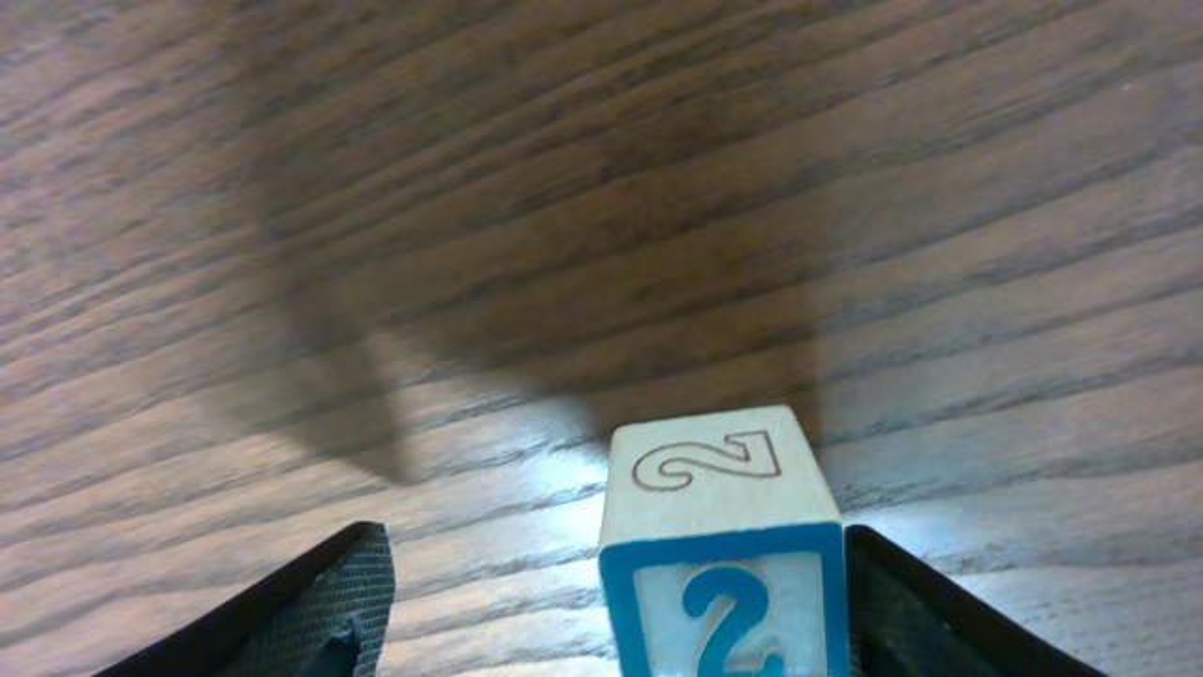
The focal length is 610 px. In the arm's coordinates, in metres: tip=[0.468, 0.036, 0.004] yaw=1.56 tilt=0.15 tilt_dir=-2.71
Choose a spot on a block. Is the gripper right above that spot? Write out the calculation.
Block: at (720, 557)
Where the gripper would land: (600, 555)
Offset right in the image ≈ 0.016 m
Offset up in the image ≈ 0.014 m
Image right, in the arm's axes = (cos(yaw), sin(yaw)) = (cos(1.56), sin(1.56)) = (0.011, 1.000)
Image up, in the arm's axes = (-sin(yaw), cos(yaw)) = (-1.000, 0.011)
Move = offset right × image right + offset up × image up = 0.016 × (0.011, 1.000) + 0.014 × (-1.000, 0.011) = (-0.014, 0.016) m
Target = tip + move = (0.468, 0.036) + (-0.014, 0.016) = (0.454, 0.052) m
Distance to move = √((-0.014)² + 0.016²) = 0.021 m
Lined up (within 0.02 m)? 0.021 ≥ 0.02, so no
